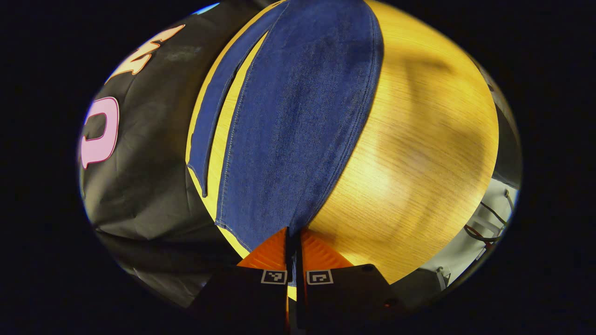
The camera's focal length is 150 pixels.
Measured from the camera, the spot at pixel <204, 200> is 13 inches away.
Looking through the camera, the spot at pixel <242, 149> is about 7 inches away.
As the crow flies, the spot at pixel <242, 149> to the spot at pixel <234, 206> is 4 inches.
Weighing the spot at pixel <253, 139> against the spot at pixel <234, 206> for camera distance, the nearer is the spot at pixel <253, 139>.
